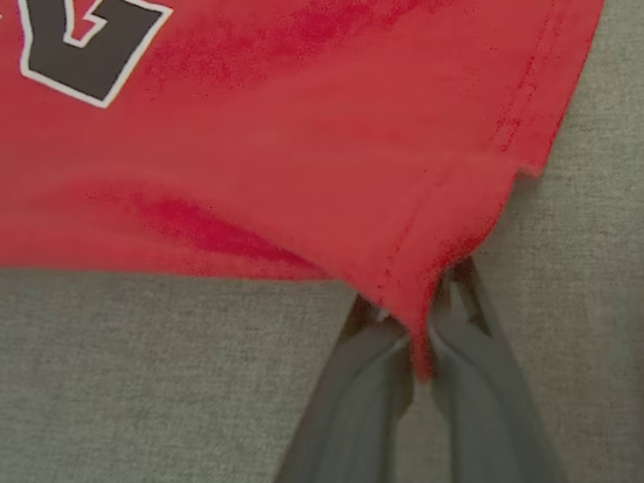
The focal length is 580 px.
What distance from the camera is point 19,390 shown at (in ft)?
0.600

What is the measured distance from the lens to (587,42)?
0.580 ft

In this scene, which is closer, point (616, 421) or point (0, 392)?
point (616, 421)

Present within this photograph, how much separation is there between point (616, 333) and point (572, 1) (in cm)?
11.6

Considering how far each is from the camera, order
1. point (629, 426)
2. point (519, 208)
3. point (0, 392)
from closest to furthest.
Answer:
point (629, 426) < point (519, 208) < point (0, 392)

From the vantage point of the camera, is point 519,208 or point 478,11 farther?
point 478,11

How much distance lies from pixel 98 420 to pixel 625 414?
5.40 inches

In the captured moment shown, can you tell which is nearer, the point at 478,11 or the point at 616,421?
the point at 616,421

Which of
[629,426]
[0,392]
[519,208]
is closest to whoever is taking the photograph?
[629,426]

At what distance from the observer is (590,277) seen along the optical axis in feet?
0.484

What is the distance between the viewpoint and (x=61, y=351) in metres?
0.184

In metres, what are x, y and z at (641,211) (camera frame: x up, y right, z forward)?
(0.008, 0.091, 0.151)

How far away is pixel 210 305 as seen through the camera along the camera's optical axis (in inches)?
6.91

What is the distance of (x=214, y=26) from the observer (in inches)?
7.82

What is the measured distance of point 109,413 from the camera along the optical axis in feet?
0.563

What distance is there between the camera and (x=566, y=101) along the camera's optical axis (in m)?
0.170

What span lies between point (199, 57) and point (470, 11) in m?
0.093

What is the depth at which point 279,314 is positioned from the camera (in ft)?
0.552

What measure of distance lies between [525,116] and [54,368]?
15.5 cm

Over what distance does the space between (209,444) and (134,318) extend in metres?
0.044

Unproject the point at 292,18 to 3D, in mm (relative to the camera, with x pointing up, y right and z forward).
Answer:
(76, -10, 194)

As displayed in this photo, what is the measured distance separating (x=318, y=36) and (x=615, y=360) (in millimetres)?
136

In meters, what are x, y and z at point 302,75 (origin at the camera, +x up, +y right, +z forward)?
(0.054, -0.006, 0.187)
